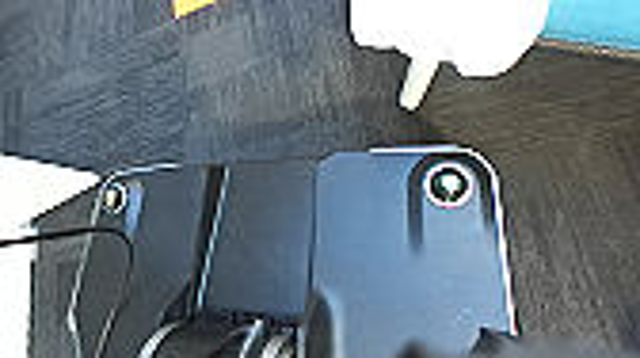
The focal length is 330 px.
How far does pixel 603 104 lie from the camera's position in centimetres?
62.8

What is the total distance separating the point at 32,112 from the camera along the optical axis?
3.683 ft

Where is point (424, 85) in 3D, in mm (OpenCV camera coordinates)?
(216, -183, 634)

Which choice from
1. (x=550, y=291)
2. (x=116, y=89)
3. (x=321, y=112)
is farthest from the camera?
(x=116, y=89)

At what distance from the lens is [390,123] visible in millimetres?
737

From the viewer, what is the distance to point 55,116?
3.554 feet

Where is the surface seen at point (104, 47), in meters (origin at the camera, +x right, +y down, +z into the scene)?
(-0.660, -0.430, 1.059)

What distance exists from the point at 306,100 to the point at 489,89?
1.319 ft

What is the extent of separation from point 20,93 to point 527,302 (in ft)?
5.314

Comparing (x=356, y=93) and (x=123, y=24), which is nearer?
(x=356, y=93)

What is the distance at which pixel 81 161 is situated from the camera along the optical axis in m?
1.011

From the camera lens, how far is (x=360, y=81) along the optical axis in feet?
2.534

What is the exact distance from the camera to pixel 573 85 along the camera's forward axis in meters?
0.649

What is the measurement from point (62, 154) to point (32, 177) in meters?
0.329

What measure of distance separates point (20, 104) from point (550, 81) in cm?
156.8

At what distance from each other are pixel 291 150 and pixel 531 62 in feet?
1.776

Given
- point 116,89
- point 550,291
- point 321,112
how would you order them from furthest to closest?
point 116,89, point 321,112, point 550,291

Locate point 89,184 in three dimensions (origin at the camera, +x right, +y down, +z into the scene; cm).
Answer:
(-60.8, 0.8, 90.9)

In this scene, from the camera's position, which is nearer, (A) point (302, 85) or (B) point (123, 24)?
(A) point (302, 85)

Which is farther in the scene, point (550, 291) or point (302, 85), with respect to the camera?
point (302, 85)

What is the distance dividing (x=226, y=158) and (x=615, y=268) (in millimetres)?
835

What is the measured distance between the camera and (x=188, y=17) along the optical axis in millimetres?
971

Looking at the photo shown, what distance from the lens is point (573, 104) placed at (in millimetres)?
644
